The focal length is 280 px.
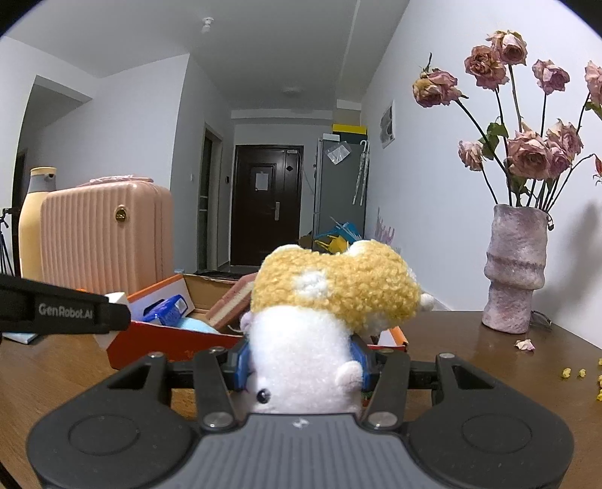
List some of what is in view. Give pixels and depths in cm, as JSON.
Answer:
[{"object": "plush toy", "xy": [324, 309], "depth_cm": 12.7}]

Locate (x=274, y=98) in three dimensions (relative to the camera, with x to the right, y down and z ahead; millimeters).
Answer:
(-415, -2605, 3627)

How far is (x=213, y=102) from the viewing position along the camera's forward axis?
10.501 ft

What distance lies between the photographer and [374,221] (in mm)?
2536

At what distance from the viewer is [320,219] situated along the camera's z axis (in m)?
2.968

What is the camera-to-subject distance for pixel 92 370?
249 mm

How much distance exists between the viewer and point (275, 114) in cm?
407.6

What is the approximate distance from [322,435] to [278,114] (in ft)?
15.786

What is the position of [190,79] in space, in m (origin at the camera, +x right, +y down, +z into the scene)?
(-1.215, -2.080, 2.339)

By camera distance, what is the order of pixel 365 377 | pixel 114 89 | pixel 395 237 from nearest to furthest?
pixel 365 377 < pixel 395 237 < pixel 114 89

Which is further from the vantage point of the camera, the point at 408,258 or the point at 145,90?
the point at 145,90

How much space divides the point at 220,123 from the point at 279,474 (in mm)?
4403

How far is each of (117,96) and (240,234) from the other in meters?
3.069

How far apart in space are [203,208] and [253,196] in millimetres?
1151

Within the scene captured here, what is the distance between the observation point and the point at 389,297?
0.134 m

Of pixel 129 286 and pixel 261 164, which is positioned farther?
pixel 261 164

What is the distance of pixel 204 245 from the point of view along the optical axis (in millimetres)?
3843

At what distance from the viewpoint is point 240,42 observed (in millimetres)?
2051
